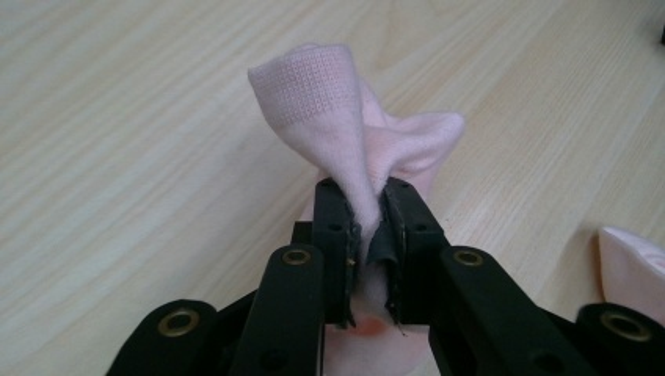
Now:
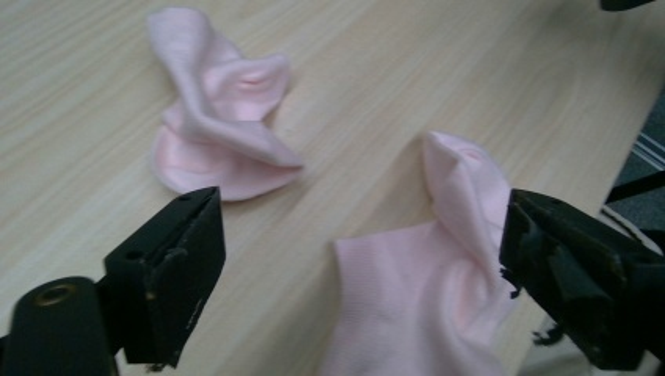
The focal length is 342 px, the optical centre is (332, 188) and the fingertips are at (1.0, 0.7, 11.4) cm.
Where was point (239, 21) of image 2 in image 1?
[377, 71]
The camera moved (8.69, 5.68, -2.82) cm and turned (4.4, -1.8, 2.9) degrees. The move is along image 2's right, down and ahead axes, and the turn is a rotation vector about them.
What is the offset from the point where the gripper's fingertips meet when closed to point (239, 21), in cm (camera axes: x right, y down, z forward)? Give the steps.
In image 1: (377, 71)
Lens distortion: small
Corrected for the turn = (377, 71) rotated by (-4.4, 1.8, -2.9) degrees = (382, 97)
Shift in x = 382 - 239 = 143 px
Pixels from centre = 382 - 332 = 50 px
Depth = (focal length · move right - pixels from centre · move ahead) / shift = (342 · 8.69 - 50 · (-2.82)) / 143 = (2971.98 - (-141)) / 143 = 3112.98 / 143 = 21.8 cm
Right of the camera = (x - centre x) · depth / focal length = (239 - 332) · 21.8 / 342 = -5.9 cm
Down from the camera = (y - centre y) · depth / focal length = (21 - 188) · 21.8 / 342 = -10.6 cm
Offset = (right, down, depth) - fingertips = (-5.9, -10.6, 21.8) - (1.0, 0.7, 11.4) = (-6.9, -11.3, 10.4) cm
Between the fingers? no
